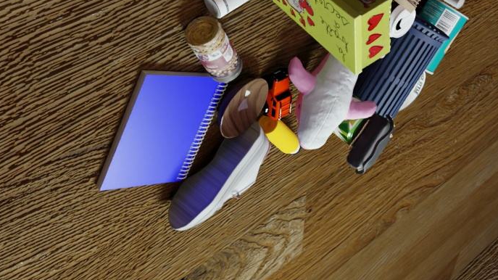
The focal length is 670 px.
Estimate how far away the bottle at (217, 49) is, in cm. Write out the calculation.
Edge pixels: (196, 18), (231, 81)
True size parallel to the image plane ≈ 11.0 cm
Size in the image = √((231 − 196)² + (81 − 18)²) = 72 px
Depth = focal length × true size ÷ size in the image = 670 × 11.0 ÷ 72 = 102.4 cm
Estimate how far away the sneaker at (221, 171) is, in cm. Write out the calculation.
Edge pixels: (265, 134), (173, 229)
True size parallel to the image plane ≈ 23.7 cm
Size in the image = √((265 − 173)² + (229 − 134)²) = 132 px
Depth = focal length × true size ÷ size in the image = 670 × 23.7 ÷ 132 = 120.3 cm
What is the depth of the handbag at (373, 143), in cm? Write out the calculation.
Edge pixels: (389, 116), (353, 168)
True size parallel to the image plane ≈ 11.9 cm
Size in the image = √((389 − 353)² + (168 − 116)²) = 63 px
Depth = focal length × true size ÷ size in the image = 670 × 11.9 ÷ 63 = 126.6 cm
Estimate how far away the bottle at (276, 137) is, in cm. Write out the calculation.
Edge pixels: (260, 116), (298, 152)
True size parallel to the image plane ≈ 10.1 cm
Size in the image = √((298 − 260)² + (152 − 116)²) = 52 px
Depth = focal length × true size ÷ size in the image = 670 × 10.1 ÷ 52 = 130.1 cm
